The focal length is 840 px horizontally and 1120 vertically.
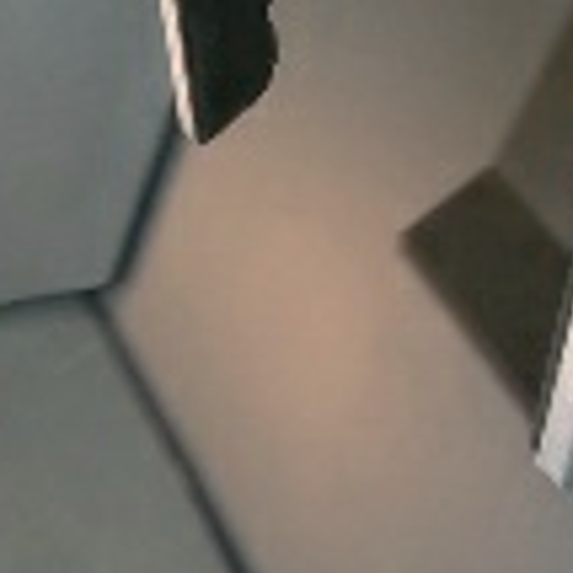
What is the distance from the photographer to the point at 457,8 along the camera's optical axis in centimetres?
30.5

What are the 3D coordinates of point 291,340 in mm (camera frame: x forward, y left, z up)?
(355, -3, -18)

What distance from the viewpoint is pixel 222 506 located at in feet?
1.248

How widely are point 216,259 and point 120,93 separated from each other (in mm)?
73

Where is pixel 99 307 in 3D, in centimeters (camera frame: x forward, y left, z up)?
(44.6, 9.8, -0.9)

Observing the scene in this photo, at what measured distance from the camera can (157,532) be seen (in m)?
0.380

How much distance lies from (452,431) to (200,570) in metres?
0.133

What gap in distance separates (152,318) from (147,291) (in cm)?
1.1

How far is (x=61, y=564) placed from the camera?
0.378 meters

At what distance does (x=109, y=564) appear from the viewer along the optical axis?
1.230 feet

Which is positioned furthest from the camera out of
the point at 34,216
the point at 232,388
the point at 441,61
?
the point at 34,216

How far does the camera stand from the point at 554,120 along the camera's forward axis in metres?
0.271

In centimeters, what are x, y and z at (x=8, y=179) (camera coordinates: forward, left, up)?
(41.5, 13.3, 3.7)

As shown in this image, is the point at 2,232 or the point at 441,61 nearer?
the point at 441,61

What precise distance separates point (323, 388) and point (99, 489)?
12.3 cm

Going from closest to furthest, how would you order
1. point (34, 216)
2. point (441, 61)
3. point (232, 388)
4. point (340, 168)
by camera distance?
point (441, 61) < point (340, 168) < point (232, 388) < point (34, 216)

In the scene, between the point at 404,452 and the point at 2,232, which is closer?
the point at 404,452

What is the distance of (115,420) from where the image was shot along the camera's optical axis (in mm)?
411

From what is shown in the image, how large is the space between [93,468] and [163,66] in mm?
144

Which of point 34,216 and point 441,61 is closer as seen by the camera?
point 441,61

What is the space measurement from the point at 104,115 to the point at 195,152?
4.4 centimetres

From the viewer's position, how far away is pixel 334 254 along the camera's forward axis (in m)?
0.340

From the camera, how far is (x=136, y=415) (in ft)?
1.347
